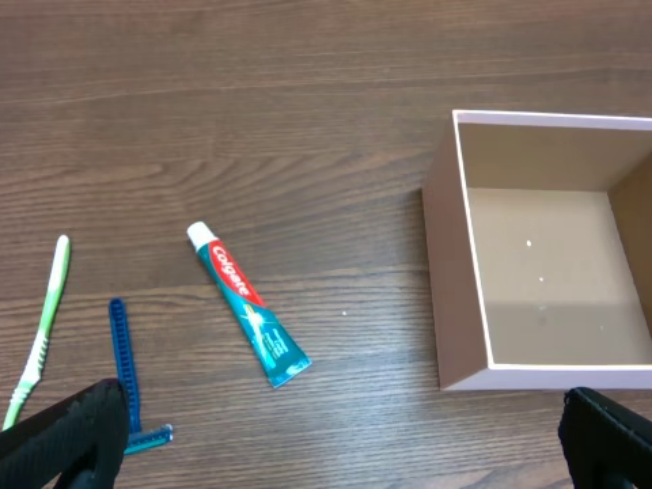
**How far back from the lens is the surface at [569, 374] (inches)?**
Approximately 9.9 inches

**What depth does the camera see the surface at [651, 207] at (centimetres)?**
Approximately 34.8 centimetres

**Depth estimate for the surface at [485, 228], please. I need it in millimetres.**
Approximately 389 millimetres

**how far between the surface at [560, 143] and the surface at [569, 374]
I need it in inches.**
Approximately 7.4 inches

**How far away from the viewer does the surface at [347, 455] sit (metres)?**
Approximately 0.310 metres

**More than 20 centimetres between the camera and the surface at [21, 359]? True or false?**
True

